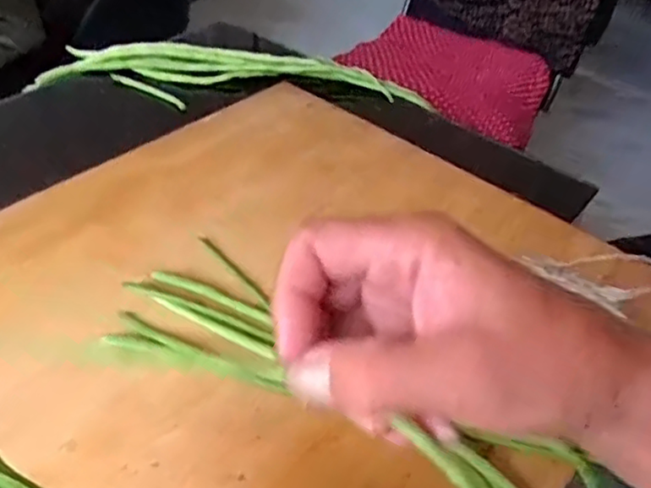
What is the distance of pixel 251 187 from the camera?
598 mm

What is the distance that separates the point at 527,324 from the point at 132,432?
30.5 cm

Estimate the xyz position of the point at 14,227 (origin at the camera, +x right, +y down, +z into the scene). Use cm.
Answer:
(-25.4, -1.3, 52.8)

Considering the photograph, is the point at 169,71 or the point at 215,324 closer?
the point at 215,324

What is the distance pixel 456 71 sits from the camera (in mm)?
1238

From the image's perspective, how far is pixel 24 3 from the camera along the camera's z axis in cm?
110.6

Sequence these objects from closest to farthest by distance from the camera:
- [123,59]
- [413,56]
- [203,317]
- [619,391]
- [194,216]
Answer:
[619,391], [203,317], [194,216], [123,59], [413,56]

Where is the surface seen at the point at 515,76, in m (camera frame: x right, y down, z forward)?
(0.351, -0.310, 1.193)

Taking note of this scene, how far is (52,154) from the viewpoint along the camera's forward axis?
865 mm

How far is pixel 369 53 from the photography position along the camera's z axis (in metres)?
1.264

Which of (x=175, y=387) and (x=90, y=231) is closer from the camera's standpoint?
(x=175, y=387)

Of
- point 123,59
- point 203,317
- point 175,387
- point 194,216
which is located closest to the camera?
point 175,387

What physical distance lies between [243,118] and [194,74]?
16.6 cm

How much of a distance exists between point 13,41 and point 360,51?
0.624m

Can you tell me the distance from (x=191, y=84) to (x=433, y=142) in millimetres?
314

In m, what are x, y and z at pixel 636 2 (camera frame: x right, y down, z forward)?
(0.900, -0.701, 1.870)

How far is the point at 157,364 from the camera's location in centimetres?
45.8

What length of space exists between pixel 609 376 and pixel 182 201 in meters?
0.431

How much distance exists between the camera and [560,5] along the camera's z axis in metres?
1.197

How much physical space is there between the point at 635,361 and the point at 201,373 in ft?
0.997

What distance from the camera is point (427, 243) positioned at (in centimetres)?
23.4

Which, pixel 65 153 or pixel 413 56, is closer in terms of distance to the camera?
pixel 65 153

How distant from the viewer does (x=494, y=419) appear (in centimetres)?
21.5
